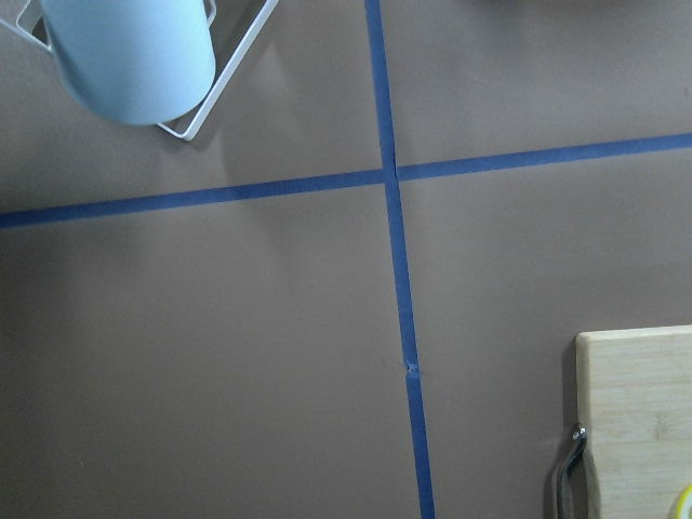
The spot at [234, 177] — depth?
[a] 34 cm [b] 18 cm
a
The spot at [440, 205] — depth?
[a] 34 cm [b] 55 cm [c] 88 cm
a
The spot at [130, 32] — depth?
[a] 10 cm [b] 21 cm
b
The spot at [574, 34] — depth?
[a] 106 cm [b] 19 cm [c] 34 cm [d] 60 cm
c
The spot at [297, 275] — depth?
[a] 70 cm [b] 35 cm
b
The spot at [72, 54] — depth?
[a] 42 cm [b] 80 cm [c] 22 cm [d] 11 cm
c
